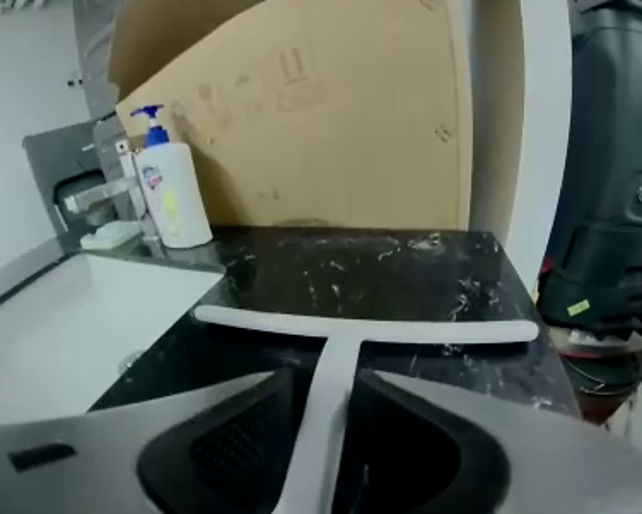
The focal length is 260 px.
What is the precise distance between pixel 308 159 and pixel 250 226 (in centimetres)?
14.9

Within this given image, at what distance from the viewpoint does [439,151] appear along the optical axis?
242mm

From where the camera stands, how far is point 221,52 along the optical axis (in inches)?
9.06

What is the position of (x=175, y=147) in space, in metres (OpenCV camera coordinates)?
(-0.186, -0.138, 0.286)

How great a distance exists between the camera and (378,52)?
19.5 cm

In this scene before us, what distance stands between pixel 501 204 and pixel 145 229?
0.688m

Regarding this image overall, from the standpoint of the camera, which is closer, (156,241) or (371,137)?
(371,137)

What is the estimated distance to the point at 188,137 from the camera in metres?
0.317

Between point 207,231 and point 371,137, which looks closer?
point 371,137

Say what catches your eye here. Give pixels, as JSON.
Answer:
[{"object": "white T-shaped squeegee", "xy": [364, 327]}]

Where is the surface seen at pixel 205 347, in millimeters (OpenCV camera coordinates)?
(-75, 60, 156)

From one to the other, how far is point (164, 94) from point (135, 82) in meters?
0.174

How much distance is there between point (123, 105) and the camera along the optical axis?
32.4 cm

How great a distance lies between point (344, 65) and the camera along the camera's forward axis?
8.32 inches

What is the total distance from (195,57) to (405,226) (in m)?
0.333

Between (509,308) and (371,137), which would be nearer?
(509,308)

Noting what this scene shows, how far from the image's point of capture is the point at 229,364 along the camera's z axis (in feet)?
0.482

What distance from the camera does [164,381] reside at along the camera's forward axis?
14.1 cm
